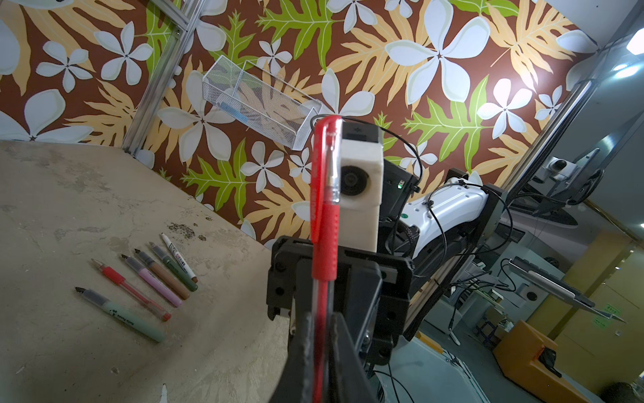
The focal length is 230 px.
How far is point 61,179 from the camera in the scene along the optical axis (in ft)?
1.375

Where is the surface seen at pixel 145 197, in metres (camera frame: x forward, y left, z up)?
(0.522, 0.405, 0.004)

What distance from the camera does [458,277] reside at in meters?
0.663

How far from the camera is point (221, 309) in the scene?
1.280ft

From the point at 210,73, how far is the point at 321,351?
2.048 feet

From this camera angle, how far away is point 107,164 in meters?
0.545

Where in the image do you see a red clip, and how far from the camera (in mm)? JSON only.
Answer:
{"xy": [322, 155], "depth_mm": 92}

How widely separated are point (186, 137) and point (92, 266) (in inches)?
19.01

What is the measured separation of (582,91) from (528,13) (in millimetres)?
233

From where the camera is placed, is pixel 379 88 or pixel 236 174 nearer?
pixel 379 88

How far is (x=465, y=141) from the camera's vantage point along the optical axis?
0.642m

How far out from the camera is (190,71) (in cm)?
67.9

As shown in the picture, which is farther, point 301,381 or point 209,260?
point 209,260

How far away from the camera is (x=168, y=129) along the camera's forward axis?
2.328ft

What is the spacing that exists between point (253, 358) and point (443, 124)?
2.253 ft

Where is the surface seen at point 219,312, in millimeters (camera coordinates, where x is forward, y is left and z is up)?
(381, 171, -179)

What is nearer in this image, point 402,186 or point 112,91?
point 402,186

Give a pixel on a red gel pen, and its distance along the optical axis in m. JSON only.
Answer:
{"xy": [324, 244], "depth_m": 0.092}

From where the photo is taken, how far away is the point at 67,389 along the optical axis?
0.211 metres
